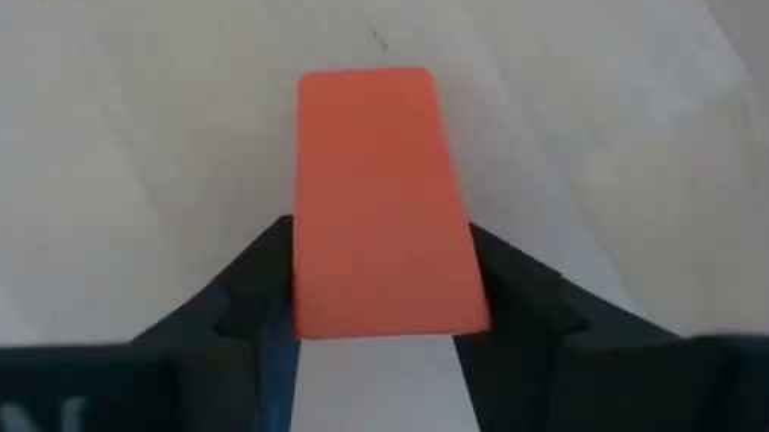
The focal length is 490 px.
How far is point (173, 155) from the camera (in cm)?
12.9
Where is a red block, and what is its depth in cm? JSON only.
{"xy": [376, 205], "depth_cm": 8.2}
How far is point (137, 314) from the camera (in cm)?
13.2
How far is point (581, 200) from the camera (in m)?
0.116
